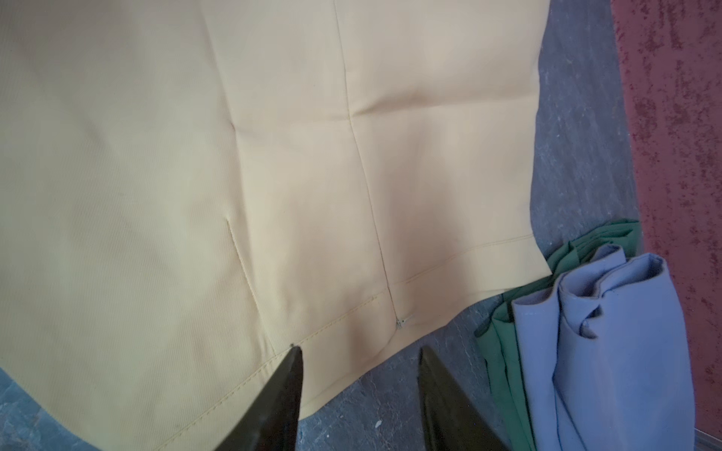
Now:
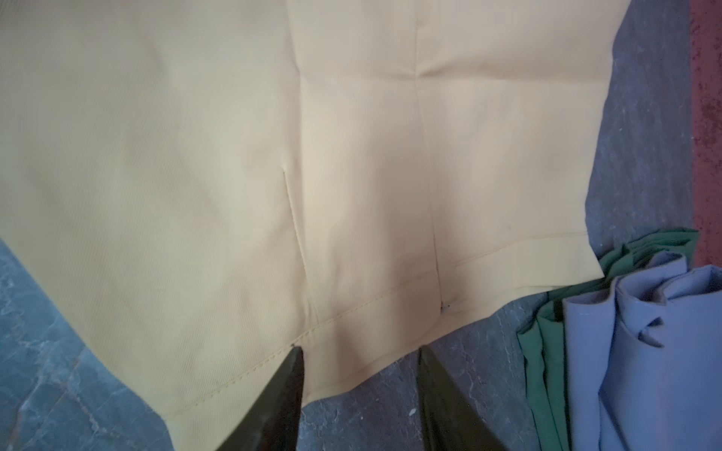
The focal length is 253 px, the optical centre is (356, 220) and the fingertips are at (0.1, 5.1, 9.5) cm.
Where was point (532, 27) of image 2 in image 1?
[456, 57]
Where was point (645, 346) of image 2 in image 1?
[581, 339]
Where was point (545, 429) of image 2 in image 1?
[511, 423]
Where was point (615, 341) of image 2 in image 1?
[560, 336]
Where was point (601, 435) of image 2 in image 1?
[557, 425]
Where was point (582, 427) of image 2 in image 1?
[540, 419]
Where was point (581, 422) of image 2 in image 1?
[539, 414]
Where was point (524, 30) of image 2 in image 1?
[449, 60]
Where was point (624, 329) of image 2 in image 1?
[565, 324]
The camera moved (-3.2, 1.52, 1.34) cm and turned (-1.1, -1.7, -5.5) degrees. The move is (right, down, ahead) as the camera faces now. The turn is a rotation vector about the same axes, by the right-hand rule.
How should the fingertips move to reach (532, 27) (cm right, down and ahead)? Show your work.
Match in image 1: (456, 57)
Lens distortion: small
Corrected for the turn = (456, 57) rotated by (1.1, 1.7, 5.5) degrees = (482, 59)
Parallax in x = 482 − 532 = -50 px
Pixels from centre = 482 − 356 = 126 px
Depth = (focal length × move right − pixels from centre × move ahead) ÷ parallax = (253 × (-3.2) − 126 × 1.34) ÷ (-50) = (-809.6 − 168.84) ÷ (-50) = -978.44 ÷ (-50) = 19.6 cm
Right of the camera ≈ 13.6 cm
Down from the camera ≈ -14.0 cm
Offset = (right, down, depth) − fingertips = (13.6, -14.0, 19.6) − (0.1, 5.1, 9.5) = (13.5, -19.1, 10.1) cm
Between the fingers? no
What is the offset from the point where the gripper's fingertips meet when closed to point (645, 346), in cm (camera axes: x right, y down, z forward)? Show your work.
Match in image 1: (581, 339)
Lens distortion: small
Corrected for the turn = (581, 339) rotated by (1.1, 1.7, 5.5) degrees = (580, 358)
Parallax in x = 580 − 645 = -65 px
Pixels from centre = 580 − 356 = 224 px
Depth = (focal length × move right − pixels from centre × move ahead) ÷ parallax = (253 × (-3.2) − 224 × 1.34) ÷ (-65) = (-809.6 − 300.16) ÷ (-65) = -1109.76 ÷ (-65) = 17.1 cm
Right of the camera ≈ 19.6 cm
Down from the camera ≈ 8.0 cm
Offset = (right, down, depth) − fingertips = (19.6, 8.0, 17.1) − (0.1, 5.1, 9.5) = (19.5, 2.9, 7.6) cm
Between the fingers? no
